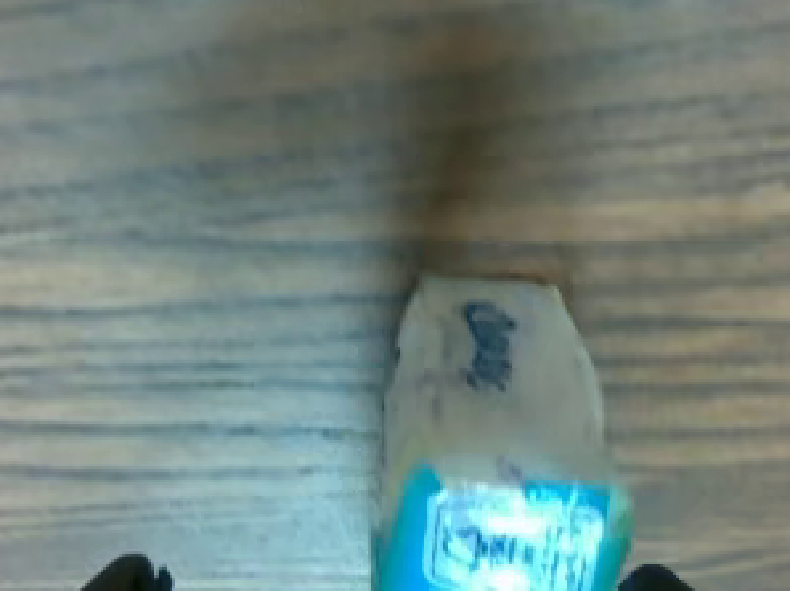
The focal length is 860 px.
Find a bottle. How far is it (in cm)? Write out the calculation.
Pixel: (505, 504)
Endpoints: (378, 521), (626, 537)
Span in pixels = √((626 − 378)² + (537 − 521)²) = 249 px
Physical span ≈ 2.6 cm
Depth = focal length × physical span ÷ span in pixels = 860 × 2.6 ÷ 249 = 9.0 cm
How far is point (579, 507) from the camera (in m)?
0.085
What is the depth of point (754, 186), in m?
0.132
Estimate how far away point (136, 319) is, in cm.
13.8
